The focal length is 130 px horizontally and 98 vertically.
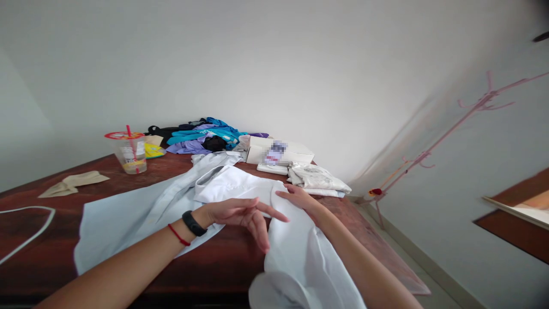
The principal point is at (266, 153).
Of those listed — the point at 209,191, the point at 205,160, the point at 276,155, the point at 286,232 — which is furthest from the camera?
the point at 276,155

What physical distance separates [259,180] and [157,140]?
1.771 ft

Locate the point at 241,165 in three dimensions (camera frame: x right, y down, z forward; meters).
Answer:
(-0.123, 0.082, 0.658)

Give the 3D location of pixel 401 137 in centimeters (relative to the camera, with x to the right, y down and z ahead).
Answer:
(119.6, -17.9, 116.4)

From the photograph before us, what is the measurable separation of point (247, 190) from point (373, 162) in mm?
1458

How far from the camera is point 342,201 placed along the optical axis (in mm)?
527

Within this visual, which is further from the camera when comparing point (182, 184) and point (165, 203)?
point (182, 184)

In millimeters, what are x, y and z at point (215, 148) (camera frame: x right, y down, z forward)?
(-279, -29, 729)

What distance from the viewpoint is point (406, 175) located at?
115.4cm

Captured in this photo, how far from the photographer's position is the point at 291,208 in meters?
0.382

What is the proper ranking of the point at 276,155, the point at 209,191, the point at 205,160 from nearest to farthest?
the point at 209,191
the point at 205,160
the point at 276,155

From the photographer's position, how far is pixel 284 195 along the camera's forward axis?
40.4 centimetres

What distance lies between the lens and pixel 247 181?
482 mm

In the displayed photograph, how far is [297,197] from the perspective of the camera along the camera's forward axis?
388mm

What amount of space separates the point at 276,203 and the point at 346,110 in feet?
3.607

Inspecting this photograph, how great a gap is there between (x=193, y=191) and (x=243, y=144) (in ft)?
1.479

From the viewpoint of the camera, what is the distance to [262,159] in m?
0.647

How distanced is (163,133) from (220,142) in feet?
1.053

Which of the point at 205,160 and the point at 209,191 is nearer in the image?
the point at 209,191

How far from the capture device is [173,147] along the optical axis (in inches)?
26.20

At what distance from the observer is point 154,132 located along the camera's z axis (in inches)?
29.27

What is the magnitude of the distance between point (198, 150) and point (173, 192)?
1.190ft

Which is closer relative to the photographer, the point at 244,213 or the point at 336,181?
the point at 244,213
